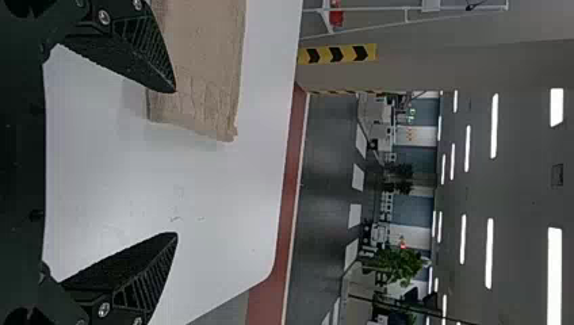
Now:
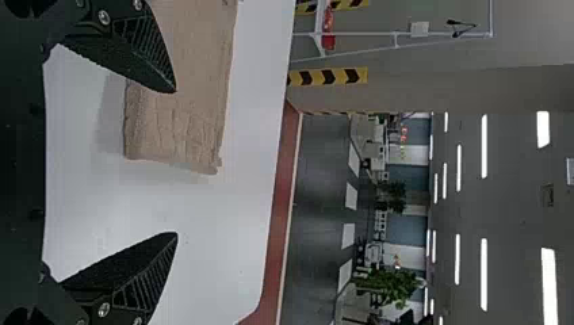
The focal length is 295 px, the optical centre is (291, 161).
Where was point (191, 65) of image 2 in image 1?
[207, 33]
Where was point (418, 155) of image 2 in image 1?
[426, 136]
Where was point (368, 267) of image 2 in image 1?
[374, 247]
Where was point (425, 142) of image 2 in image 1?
[434, 123]
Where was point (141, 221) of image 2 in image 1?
[164, 183]
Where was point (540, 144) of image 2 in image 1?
[553, 122]
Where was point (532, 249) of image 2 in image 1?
[540, 229]
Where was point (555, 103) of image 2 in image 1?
[568, 80]
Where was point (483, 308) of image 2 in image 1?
[488, 286]
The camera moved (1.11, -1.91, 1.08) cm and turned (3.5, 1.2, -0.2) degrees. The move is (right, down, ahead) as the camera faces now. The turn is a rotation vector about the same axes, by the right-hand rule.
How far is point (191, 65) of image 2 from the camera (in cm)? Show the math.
Match in image 1: (207, 33)
Lens distortion: small
With the camera's turn undone = (207, 33) rotated by (-3.5, -1.2, 0.2) degrees = (203, 53)
Parallax in x = 203 - 191 = 12 px
Pixels from centre = 203 - 291 = -88 px
Depth = (focal length * move right - pixels from centre * move ahead) / parallax = (295 * 1.11 - (-88) * 1.08) / 12 = (327.45 - (-95.04)) / 12 = 422.49 / 12 = 35.2 cm
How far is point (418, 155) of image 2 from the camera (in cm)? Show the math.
Match in image 1: (426, 136)
Lens distortion: small
With the camera's turn undone = (426, 136) rotated by (-3.5, -1.2, 0.2) degrees = (418, 155)
Parallax in x = 418 - 418 = 0 px, too small to triangulate
Estimated depth: about 1096.0 cm
